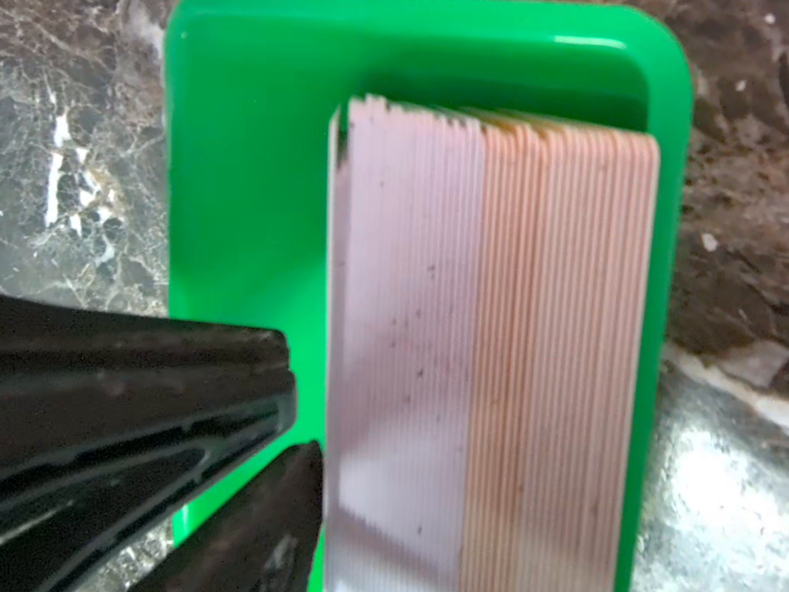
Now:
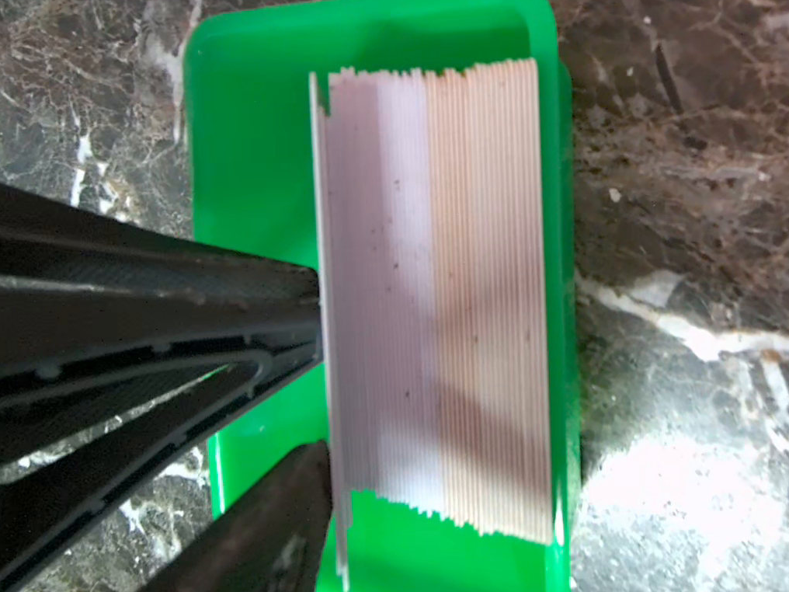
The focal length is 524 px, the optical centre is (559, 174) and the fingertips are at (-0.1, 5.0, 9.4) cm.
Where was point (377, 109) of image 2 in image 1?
[413, 166]
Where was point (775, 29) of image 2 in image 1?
out of view
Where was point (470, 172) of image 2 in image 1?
[540, 273]
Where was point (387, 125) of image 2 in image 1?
[427, 190]
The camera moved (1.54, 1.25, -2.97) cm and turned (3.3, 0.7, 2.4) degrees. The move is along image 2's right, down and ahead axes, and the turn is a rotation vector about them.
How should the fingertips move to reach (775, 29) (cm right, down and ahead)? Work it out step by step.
Same point in image 1: out of view, so can't triangulate
Depth ≈ 12.0 cm
Right of the camera ≈ 5.0 cm
Down from the camera ≈ -3.1 cm
Offset = (right, down, depth) − fingertips = (5.0, -3.1, 12.0) − (-0.1, 5.0, 9.4) = (5.1, -8.1, 2.6) cm
Would the fingertips close on that exact spot? no
